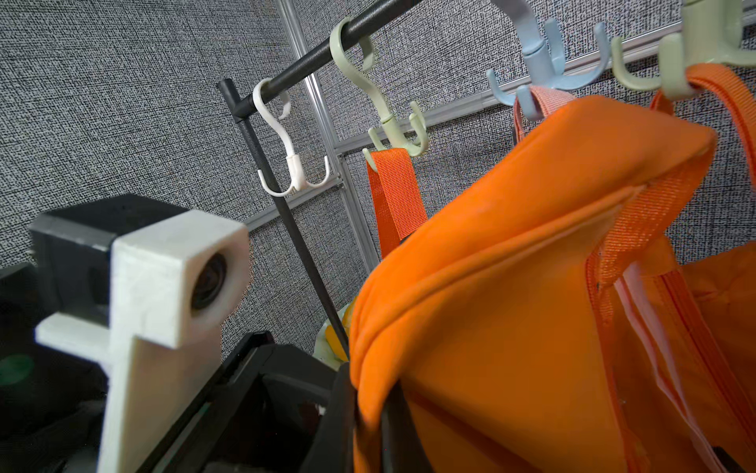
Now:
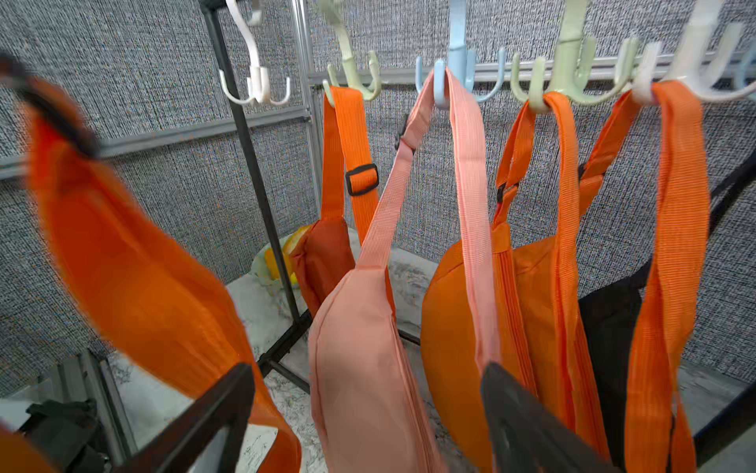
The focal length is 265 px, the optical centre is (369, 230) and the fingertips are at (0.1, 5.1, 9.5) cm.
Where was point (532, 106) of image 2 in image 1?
[669, 94]
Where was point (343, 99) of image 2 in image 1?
[386, 161]
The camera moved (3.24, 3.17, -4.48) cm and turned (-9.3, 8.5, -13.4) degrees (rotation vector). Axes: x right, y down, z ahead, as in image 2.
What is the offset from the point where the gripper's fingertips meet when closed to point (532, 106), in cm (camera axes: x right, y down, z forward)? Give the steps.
Match in image 1: (669, 94)
Lens distortion: small
Without the rotation = (669, 94) rotated by (9.3, -8.5, 13.4) degrees = (633, 127)
Disparity in x = 633 − 532 = 101 px
Pixels from centre = 633 − 369 = 264 px
Depth = (focal length × move right − pixels from centre × move ahead) ÷ disparity = (265 × 3.24 − 264 × (-4.48)) ÷ 101 = (858.6 − (-1182.72)) ÷ 101 = 2041.32 ÷ 101 = 20.2 cm
Right of the camera ≈ 12.5 cm
Down from the camera ≈ -8.9 cm
From the fingertips = (right, down, depth) − fingertips = (12.5, -8.9, 20.2) − (0.1, 5.1, 9.5) = (12.4, -14.0, 10.7) cm
Is that point where the fingertips would close? no
